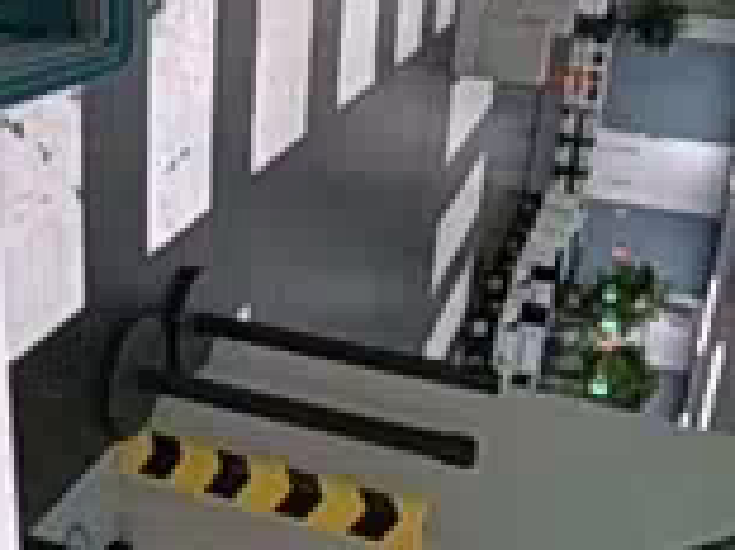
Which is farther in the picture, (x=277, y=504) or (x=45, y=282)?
(x=277, y=504)

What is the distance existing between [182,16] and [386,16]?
7.377ft

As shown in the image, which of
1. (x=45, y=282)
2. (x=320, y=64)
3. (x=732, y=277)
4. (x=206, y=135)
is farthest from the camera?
(x=732, y=277)

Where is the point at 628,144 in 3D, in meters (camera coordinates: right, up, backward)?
(3.543, 1.839, -14.930)

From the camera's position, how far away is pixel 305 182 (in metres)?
3.877

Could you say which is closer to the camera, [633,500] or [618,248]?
[633,500]

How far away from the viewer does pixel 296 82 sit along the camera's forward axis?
355.9cm

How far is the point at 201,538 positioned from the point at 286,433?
347 millimetres

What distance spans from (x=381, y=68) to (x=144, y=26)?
246.9cm

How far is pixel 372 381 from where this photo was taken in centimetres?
319.6

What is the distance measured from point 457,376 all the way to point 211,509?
0.732 meters

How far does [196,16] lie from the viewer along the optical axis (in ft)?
8.612

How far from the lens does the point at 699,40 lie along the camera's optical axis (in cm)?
1417.9

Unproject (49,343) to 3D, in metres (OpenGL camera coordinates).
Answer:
(-0.701, -0.154, -2.205)

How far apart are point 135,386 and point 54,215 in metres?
0.632

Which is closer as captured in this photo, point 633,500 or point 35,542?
point 35,542

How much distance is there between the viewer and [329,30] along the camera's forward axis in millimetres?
3826

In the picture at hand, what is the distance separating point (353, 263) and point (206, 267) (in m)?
1.928

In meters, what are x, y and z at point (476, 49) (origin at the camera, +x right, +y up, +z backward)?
(0.663, 1.427, -6.590)

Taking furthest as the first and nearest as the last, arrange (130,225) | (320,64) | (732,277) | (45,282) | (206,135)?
(732,277), (320,64), (206,135), (130,225), (45,282)

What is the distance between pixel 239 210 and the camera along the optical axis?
323.6 centimetres

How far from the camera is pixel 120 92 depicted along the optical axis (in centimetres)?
229.6

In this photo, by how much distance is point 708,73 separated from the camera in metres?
14.285
